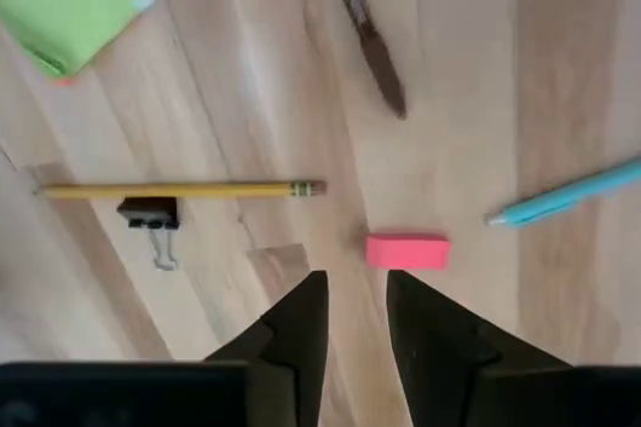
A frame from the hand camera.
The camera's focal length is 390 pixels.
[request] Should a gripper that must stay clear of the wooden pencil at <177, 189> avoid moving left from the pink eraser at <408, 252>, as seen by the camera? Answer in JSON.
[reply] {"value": "yes"}
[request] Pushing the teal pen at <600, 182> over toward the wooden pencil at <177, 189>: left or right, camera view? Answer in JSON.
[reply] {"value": "left"}
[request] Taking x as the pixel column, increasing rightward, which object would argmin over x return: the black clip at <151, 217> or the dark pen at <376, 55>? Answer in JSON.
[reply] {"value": "the black clip"}
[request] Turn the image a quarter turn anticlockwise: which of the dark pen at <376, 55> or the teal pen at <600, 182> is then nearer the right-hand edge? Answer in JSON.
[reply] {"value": "the teal pen"}
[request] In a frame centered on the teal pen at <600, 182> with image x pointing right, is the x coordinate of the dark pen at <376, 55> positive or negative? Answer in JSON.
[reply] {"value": "negative"}
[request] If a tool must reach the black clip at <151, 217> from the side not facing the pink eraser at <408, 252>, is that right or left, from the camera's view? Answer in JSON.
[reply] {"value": "left"}
